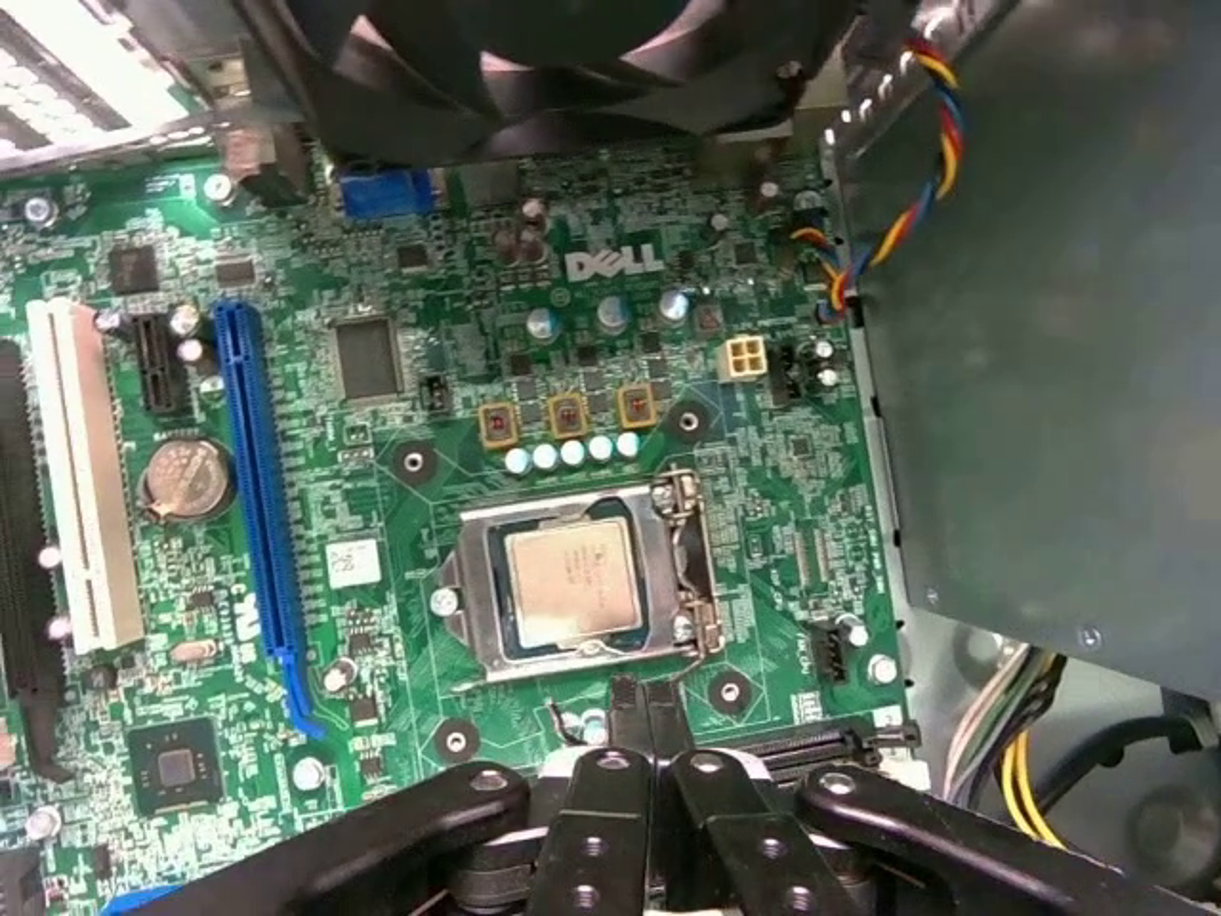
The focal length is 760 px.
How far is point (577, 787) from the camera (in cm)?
10.2
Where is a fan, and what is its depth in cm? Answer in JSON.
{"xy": [395, 81], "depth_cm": 13.8}
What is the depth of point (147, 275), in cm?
19.7
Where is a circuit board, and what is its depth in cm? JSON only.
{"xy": [498, 357], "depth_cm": 20.5}
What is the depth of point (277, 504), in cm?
19.3
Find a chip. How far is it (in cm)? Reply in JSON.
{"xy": [367, 344], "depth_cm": 20.1}
